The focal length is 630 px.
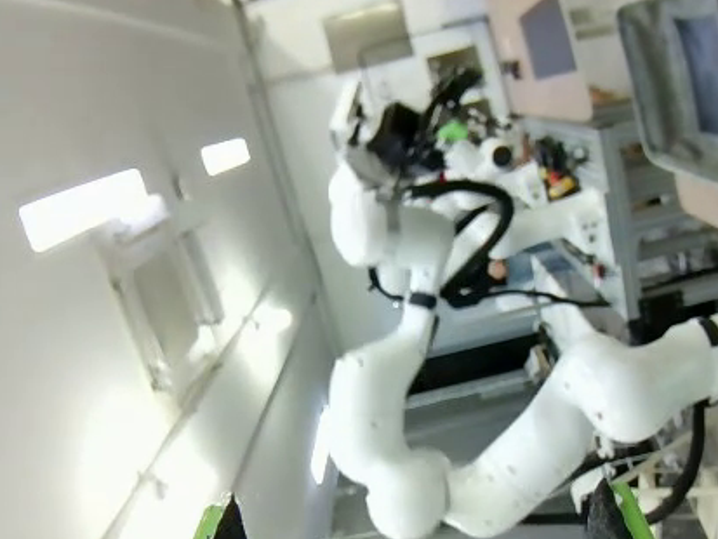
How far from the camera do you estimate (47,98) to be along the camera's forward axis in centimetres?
246.8

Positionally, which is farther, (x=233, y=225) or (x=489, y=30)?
(x=489, y=30)

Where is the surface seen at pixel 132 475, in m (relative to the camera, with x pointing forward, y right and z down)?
(2.313, -0.900, 0.792)

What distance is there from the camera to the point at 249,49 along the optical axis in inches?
240.03

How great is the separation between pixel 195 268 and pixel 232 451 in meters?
1.05

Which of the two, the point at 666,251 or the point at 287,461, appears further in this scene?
the point at 287,461

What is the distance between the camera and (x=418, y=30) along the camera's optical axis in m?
6.16

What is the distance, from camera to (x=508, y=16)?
225.1 centimetres

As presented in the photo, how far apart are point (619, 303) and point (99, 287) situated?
6.586 ft

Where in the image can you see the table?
[706, 232]

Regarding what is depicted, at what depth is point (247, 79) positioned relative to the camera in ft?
19.30

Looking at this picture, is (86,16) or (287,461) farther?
(287,461)

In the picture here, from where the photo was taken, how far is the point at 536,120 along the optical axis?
7.985ft

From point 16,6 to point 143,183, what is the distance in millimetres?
1178

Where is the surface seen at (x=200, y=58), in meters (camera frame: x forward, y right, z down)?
(4.677, -1.222, -1.654)

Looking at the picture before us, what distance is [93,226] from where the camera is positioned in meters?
2.60

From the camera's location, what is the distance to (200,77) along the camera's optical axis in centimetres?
457.9

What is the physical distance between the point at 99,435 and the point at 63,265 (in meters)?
0.67
